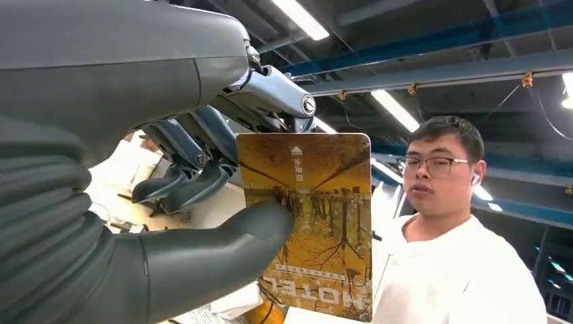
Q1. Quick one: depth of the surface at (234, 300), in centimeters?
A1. 56 centimeters

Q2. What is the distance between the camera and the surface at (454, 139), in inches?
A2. 24 inches

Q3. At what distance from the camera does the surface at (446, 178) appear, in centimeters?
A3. 61 centimeters

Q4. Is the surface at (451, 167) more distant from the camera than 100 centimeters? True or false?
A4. false

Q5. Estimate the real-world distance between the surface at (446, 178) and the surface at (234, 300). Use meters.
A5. 0.50 meters

